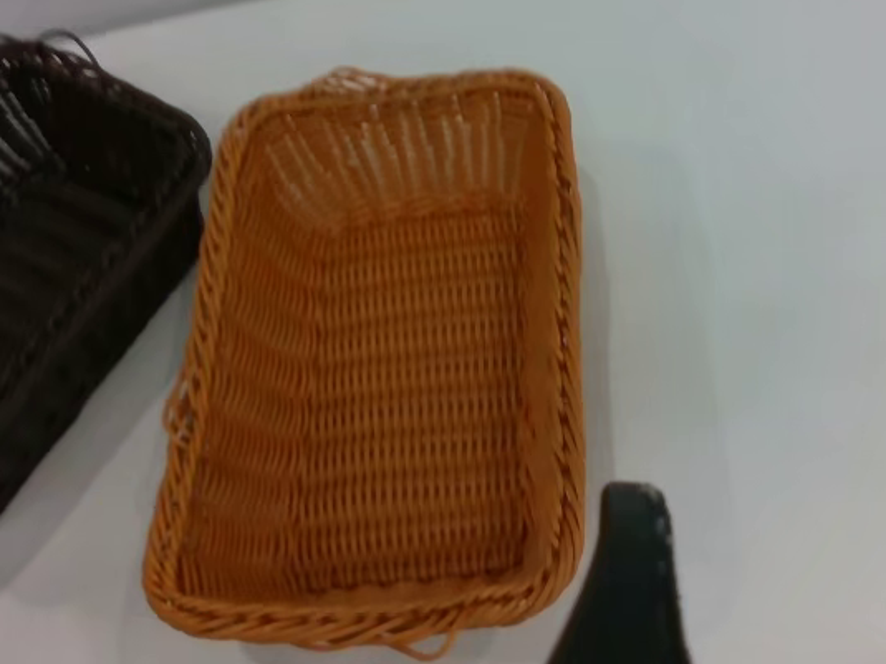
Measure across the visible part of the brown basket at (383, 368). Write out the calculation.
True span: about 19.5 cm
Edge pixels: (186, 357), (580, 367)
Apparent span = sqrt((580 - 186)^2 + (367 - 357)^2) = 394 px
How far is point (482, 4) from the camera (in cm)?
71.1
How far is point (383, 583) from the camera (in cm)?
49.7
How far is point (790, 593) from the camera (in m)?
0.470
